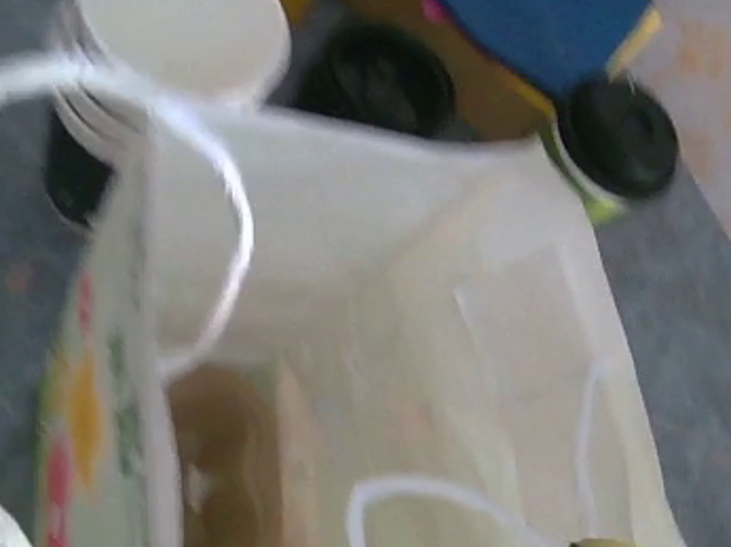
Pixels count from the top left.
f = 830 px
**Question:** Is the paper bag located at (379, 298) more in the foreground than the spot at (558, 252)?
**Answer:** no

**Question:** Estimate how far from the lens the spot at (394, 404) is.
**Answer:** 12.4 inches

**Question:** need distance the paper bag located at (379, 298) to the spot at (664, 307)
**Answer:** 15.5 inches

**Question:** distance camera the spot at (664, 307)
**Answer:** 25.3 inches

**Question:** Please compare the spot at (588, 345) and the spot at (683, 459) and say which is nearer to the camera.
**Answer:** the spot at (588, 345)

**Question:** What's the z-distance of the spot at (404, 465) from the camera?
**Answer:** 12.3 inches

